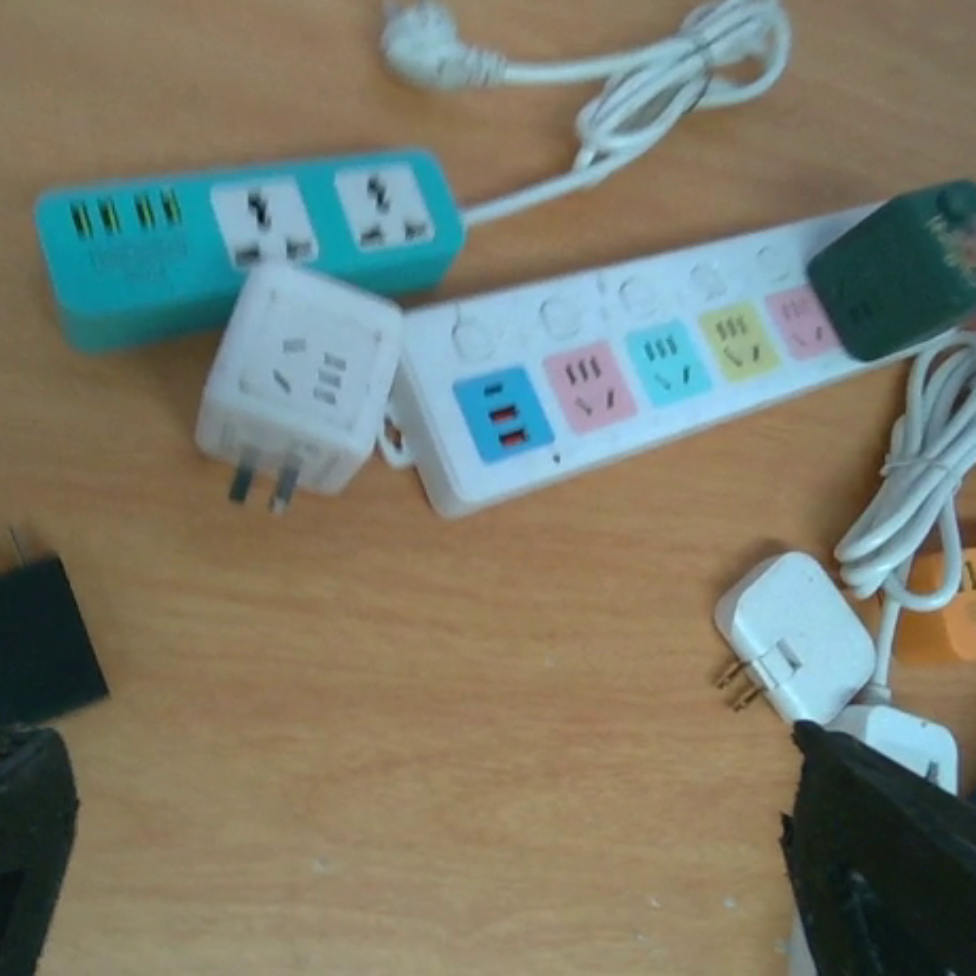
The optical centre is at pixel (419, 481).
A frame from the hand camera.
Q: In mm, what are the coordinates of the dark green plug in a camera-aligned frame (x right, y down, z forward) whose origin is the gripper's fingertip point?
A: 211, -126, 247
